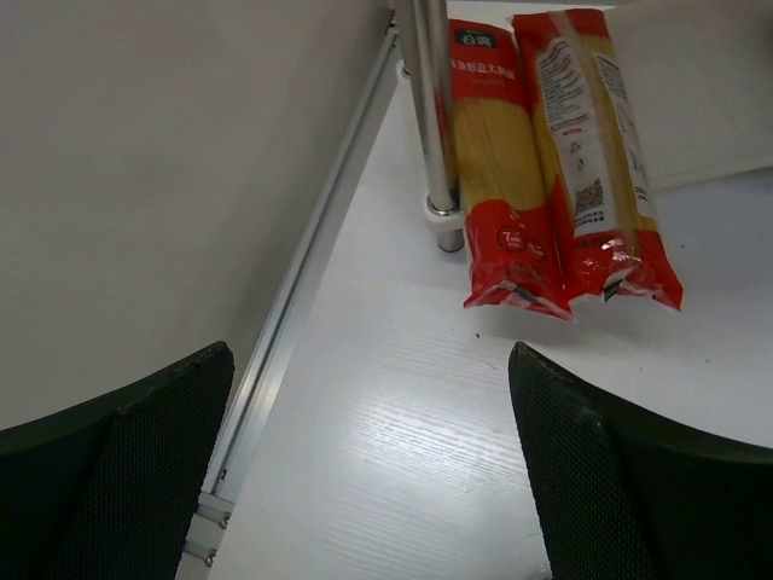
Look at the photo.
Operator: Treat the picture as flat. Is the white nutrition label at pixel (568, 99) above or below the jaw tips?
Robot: Above.
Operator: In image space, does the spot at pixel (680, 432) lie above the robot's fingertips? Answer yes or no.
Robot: No.
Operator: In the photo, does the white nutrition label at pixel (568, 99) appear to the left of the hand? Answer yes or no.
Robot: No.
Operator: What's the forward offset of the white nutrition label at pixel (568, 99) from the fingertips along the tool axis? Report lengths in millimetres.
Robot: 270
